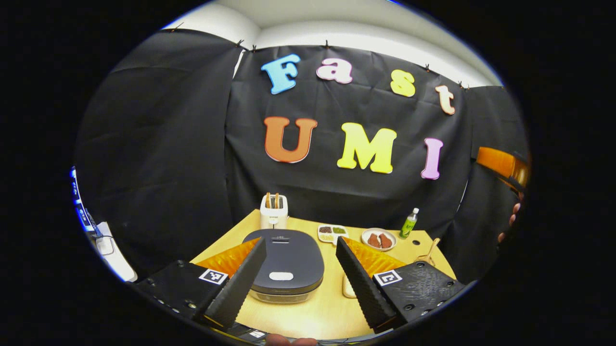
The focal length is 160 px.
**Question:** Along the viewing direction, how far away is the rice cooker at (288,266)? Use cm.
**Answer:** 27.3 cm

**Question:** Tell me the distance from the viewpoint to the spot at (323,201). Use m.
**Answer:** 0.868 m

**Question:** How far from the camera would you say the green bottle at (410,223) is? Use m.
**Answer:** 0.585 m

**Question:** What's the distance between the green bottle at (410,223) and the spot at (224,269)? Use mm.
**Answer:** 781 mm

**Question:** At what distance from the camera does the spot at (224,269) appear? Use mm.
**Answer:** 74 mm

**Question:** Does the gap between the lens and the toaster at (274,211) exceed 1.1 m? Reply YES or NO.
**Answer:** NO

